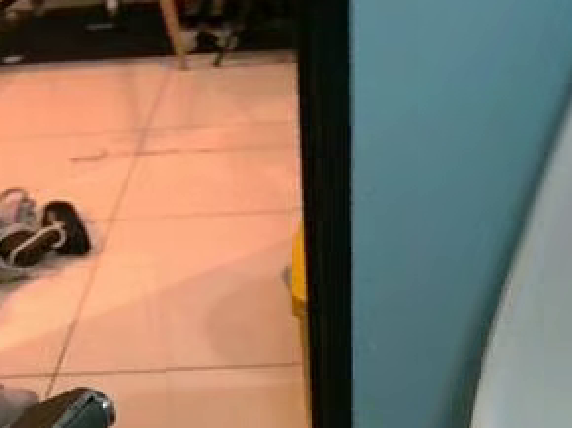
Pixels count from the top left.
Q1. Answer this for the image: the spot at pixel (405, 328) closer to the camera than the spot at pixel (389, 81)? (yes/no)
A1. No.

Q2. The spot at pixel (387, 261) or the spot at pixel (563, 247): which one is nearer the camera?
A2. The closer one is the spot at pixel (563, 247).

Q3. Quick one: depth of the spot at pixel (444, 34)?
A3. Around 48.4 cm.

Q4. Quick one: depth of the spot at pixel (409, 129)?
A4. I'd say 51.3 cm.

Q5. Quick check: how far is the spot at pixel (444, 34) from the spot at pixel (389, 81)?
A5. 4.2 cm

